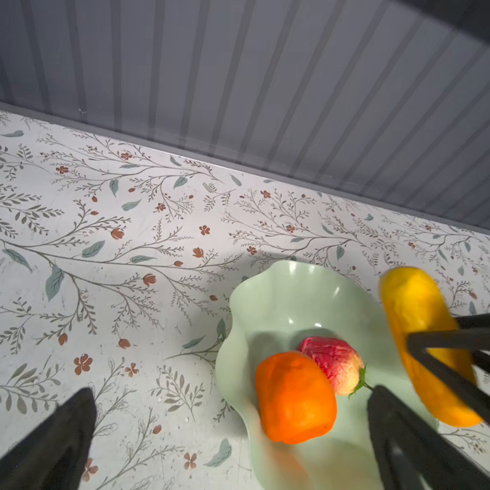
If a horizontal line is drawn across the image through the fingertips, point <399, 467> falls below it.
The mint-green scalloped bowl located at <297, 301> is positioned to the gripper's right.
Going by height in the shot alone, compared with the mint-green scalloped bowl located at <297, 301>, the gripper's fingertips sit lower.
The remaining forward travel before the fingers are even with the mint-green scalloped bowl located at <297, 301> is 21.0 centimetres.
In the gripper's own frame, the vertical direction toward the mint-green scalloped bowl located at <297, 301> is down.
